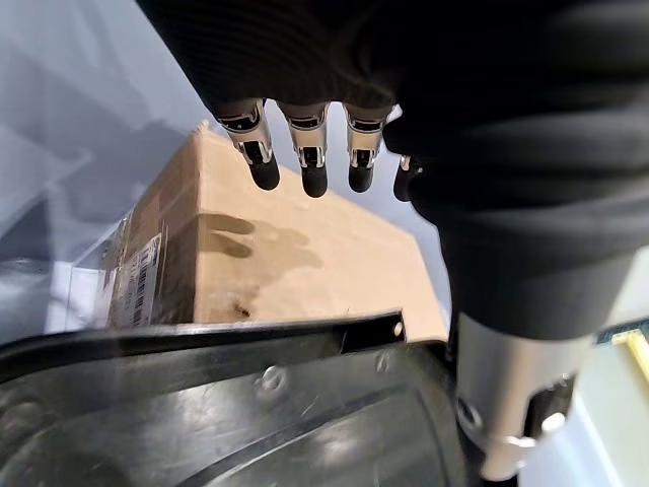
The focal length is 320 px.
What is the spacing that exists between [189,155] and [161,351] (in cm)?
17.4

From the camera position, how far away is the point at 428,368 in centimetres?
17.3

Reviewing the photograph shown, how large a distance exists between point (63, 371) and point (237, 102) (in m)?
0.09

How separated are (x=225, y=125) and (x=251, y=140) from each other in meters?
0.02

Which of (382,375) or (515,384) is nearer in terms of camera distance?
(515,384)

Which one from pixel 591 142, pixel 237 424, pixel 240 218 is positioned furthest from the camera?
pixel 240 218

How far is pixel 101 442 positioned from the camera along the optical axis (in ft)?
0.22

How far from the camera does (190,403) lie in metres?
0.09

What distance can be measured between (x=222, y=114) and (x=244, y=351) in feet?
0.28

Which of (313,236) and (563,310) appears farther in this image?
(313,236)

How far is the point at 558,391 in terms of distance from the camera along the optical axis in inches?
2.46

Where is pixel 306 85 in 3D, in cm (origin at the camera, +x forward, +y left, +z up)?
(8.5, 0.7, 4.7)

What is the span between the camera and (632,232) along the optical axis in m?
0.05

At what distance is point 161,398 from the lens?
0.08 metres

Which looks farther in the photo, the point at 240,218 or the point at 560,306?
the point at 240,218

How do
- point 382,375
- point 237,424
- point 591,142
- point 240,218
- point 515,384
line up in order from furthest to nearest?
point 240,218
point 382,375
point 237,424
point 515,384
point 591,142

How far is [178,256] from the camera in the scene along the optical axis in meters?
0.18

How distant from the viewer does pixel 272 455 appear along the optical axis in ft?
0.29

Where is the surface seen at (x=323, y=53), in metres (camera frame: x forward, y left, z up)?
(0.067, 0.002, 0.044)

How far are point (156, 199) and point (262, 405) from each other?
0.20 m

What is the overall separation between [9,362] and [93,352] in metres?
0.01

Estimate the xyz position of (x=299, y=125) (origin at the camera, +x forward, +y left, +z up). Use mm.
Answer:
(149, 15, 64)

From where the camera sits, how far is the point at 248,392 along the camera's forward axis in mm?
99
